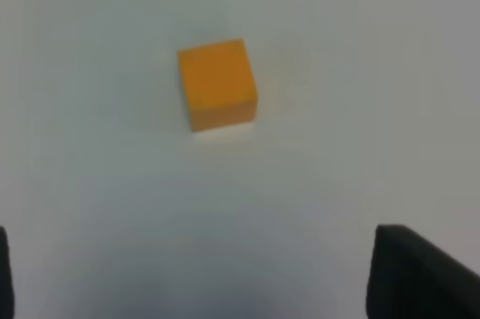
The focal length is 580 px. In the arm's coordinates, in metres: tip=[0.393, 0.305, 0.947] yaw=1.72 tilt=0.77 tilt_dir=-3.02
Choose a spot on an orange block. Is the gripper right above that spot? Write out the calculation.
Orange block: at (219, 86)
Where the gripper would land: (174, 295)
Gap right in the picture ≈ 0.023 m
Gap up in the picture ≈ 0.104 m
Picture right, in the arm's axes = (cos(yaw), sin(yaw)) = (cos(1.72), sin(1.72)) = (-0.149, 0.989)
Picture up, in the arm's axes = (-sin(yaw), cos(yaw)) = (-0.989, -0.149)
Move = gap right * picture right + gap up * picture up = 0.023 * (-0.149, 0.989) + 0.104 * (-0.989, -0.149) = (-0.106, 0.007) m
Goal = tip + move = (0.393, 0.305) + (-0.106, 0.007) = (0.287, 0.312) m
Distance to move = sqrt((-0.106)^2 + 0.007^2) = 0.106 m
Lined up (within 0.02 m)? 0.106 >= 0.02, so no
